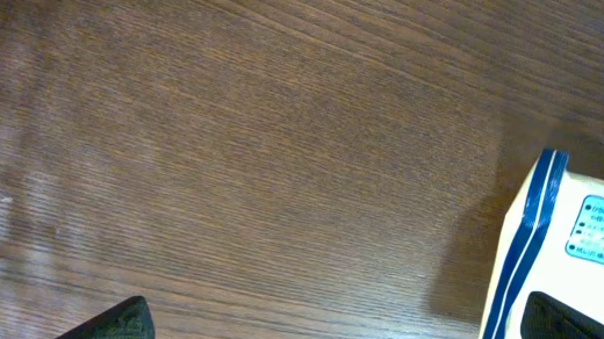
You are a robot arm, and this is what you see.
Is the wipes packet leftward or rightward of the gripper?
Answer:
right
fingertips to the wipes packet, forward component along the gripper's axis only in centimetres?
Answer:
9.2
